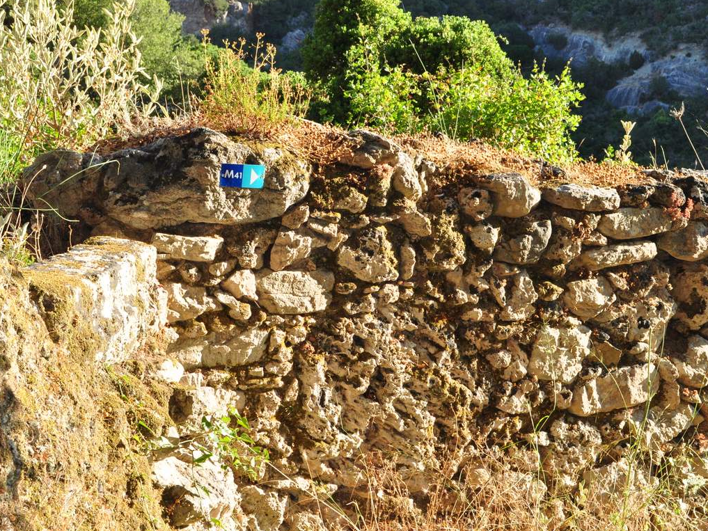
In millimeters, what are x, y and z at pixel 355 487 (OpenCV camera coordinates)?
(7, 1098, 3637)

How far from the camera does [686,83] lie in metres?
20.7

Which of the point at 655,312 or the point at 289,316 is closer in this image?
the point at 289,316

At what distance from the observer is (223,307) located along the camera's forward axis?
3.30m

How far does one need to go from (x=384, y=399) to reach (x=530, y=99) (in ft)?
8.67

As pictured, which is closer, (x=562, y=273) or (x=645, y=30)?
(x=562, y=273)

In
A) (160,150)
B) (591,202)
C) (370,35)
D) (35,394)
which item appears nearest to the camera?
(35,394)

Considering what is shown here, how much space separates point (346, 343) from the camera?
3.54 metres

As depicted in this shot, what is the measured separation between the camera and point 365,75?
5525mm

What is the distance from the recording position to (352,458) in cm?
363

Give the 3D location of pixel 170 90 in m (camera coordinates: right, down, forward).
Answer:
(-3.78, -3.60, 15.15)

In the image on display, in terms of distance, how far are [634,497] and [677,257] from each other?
1.33m

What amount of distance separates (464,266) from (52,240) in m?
1.97

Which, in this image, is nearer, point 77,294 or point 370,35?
point 77,294

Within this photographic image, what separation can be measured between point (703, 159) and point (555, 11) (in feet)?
33.4

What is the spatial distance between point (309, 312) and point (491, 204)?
1062mm

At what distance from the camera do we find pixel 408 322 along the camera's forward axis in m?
3.66

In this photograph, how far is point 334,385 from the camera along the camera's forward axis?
11.7 feet

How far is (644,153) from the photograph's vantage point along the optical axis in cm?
1605

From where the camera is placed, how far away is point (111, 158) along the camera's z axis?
10.6 feet

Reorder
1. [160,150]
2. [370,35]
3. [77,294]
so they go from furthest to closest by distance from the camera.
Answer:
1. [370,35]
2. [160,150]
3. [77,294]

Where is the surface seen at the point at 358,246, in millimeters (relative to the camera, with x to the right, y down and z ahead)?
(23, -93, 3504)

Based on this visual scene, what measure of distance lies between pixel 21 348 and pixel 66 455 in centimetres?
31
